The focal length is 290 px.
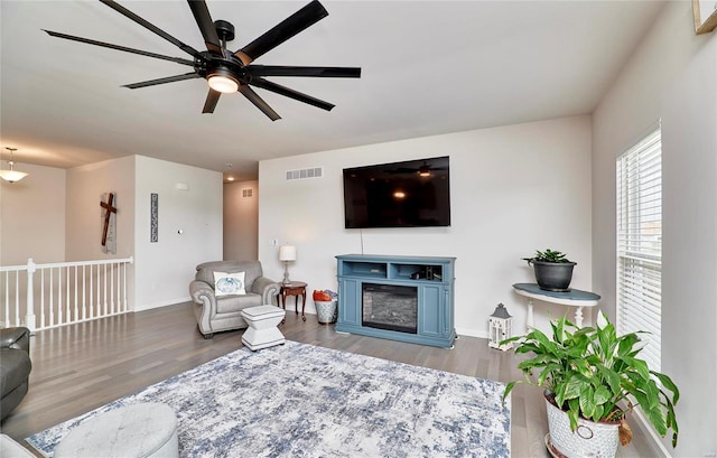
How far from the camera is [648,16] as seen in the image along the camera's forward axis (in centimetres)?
178

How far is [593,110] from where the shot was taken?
3111mm

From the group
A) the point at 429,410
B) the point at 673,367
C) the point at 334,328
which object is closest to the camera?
the point at 673,367

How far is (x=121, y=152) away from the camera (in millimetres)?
4863

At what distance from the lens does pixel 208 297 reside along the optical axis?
12.0ft

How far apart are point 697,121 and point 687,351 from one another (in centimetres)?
114

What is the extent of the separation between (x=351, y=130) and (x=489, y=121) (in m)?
1.65

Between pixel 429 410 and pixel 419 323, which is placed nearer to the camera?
pixel 429 410

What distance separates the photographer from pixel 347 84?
259 cm

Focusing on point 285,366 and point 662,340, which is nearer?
point 662,340

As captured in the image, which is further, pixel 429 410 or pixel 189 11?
pixel 429 410

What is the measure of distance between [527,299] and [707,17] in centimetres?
283

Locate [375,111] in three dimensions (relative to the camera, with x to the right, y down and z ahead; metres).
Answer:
(0.19, -1.27, 3.17)

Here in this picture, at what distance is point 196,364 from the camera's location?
2893mm

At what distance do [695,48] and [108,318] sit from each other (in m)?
6.64

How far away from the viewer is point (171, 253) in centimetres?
554

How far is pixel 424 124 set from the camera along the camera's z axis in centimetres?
357

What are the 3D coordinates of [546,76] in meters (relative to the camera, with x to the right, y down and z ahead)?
(1.58, -1.28, 2.48)

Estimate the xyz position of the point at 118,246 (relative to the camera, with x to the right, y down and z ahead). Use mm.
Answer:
(-4240, 316, 5195)

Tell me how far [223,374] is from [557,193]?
394cm

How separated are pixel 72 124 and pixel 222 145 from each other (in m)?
1.66

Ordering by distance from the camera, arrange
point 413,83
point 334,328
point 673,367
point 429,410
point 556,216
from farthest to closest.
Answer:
point 334,328, point 556,216, point 413,83, point 429,410, point 673,367

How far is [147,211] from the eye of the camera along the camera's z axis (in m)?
5.16
